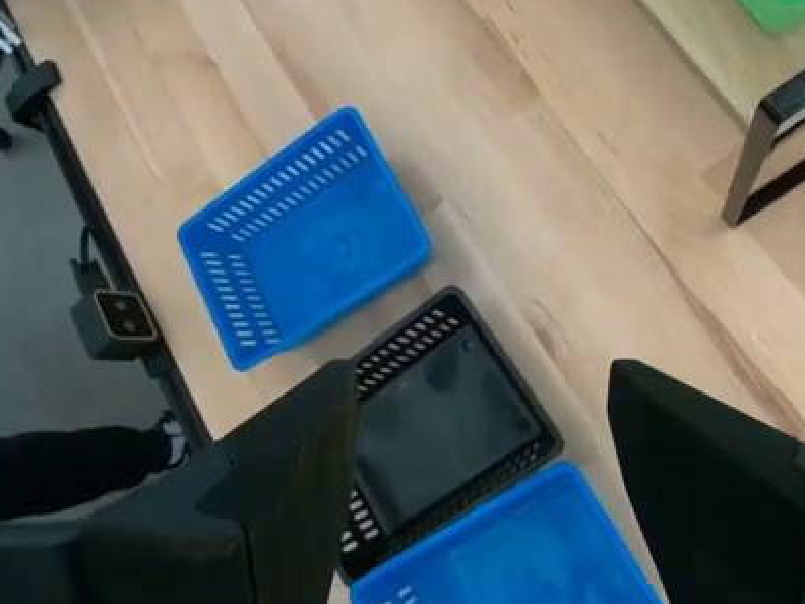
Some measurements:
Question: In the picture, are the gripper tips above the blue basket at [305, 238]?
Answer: No

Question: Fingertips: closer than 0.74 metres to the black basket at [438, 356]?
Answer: Yes

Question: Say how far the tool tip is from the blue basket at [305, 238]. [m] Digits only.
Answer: 0.395

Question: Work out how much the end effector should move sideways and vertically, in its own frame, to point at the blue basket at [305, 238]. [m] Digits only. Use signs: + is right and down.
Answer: (-0.106, 0.093)

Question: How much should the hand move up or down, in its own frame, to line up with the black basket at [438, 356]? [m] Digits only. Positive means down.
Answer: 0.152

